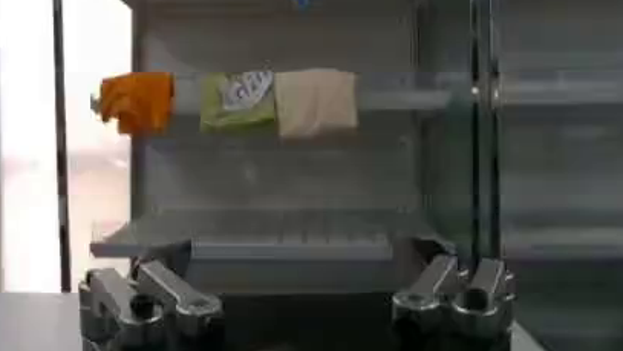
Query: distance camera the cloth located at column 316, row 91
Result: Roughly 122.9 centimetres.
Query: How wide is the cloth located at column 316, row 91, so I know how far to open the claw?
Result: Looks like 18.4 centimetres.
